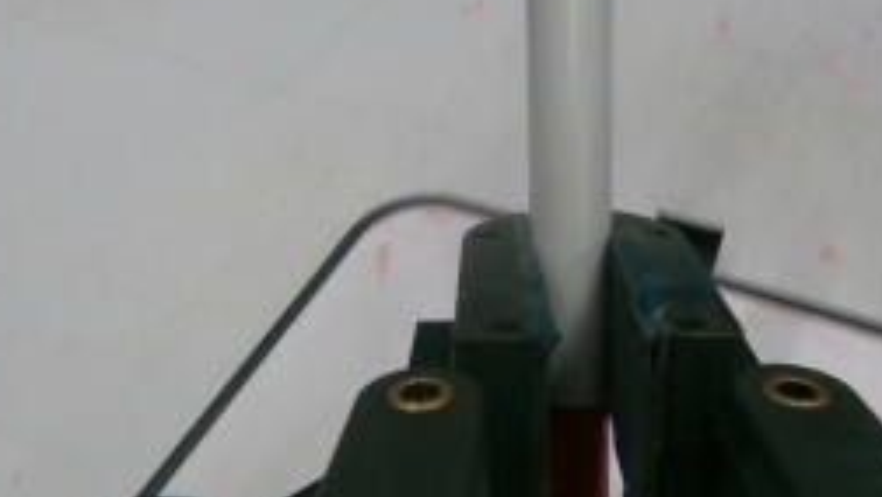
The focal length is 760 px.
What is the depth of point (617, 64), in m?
0.230
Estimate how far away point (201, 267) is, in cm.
17.9
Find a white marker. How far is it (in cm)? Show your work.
Position in the image: (579, 183)
Opposite edges: (530, 157), (610, 157)
Size in the image = 610 - 530 = 80 px
Real size ≈ 1.0 cm
Distance = focal length · real size / size in the image = 760 · 1.0 / 80 = 9.5 cm
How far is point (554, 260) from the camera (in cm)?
9.9
